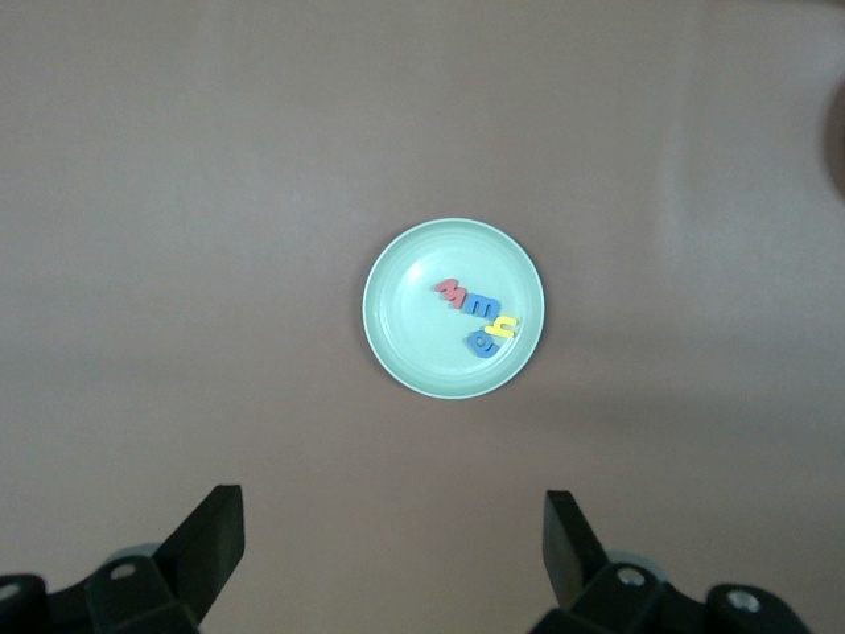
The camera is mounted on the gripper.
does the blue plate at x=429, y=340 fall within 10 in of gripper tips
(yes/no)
no
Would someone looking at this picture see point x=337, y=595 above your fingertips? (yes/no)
no
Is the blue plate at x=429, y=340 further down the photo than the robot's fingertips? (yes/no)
no
